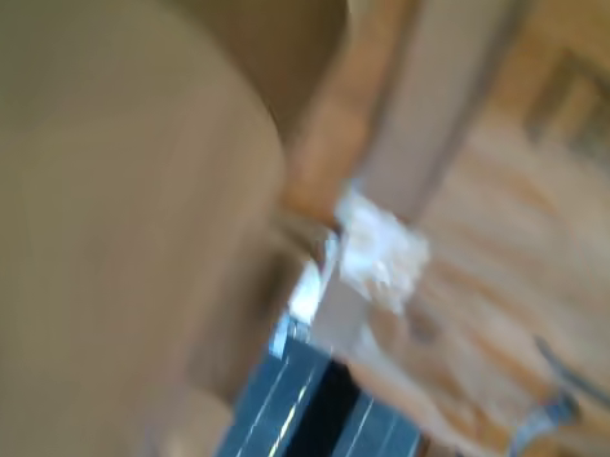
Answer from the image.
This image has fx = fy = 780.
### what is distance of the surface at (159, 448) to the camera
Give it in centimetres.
16.4 cm

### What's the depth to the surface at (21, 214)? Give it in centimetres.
14.7 cm

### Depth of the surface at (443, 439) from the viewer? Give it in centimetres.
69.2 cm

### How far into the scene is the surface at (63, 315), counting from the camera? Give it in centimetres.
14.4 cm

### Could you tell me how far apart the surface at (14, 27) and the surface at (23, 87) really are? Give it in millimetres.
14 mm

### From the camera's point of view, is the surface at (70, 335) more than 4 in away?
yes

